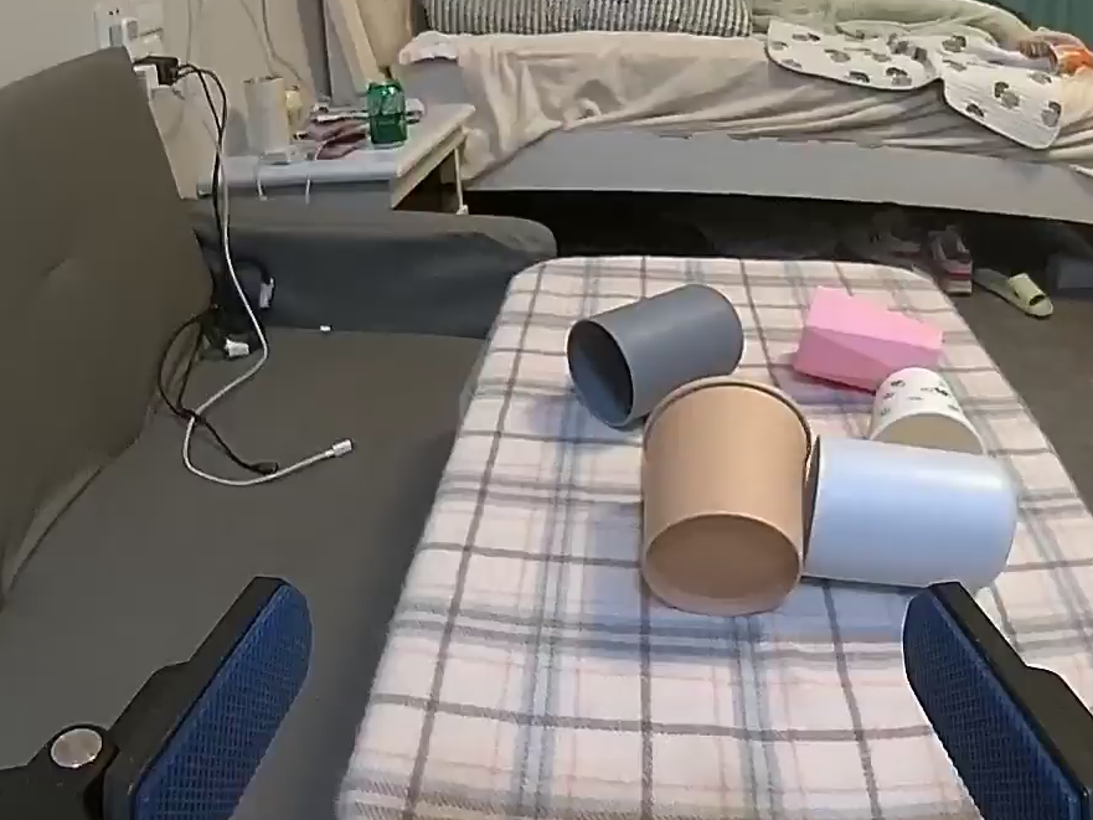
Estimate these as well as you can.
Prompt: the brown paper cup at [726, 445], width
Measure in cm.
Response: 7.5 cm

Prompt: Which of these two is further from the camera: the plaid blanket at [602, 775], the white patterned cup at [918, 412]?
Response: The white patterned cup

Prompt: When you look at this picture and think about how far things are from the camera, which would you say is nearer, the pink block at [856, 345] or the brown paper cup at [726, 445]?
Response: The brown paper cup

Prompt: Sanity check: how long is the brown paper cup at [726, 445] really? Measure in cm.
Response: 11.6 cm

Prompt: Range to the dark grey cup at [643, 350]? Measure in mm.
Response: 465 mm

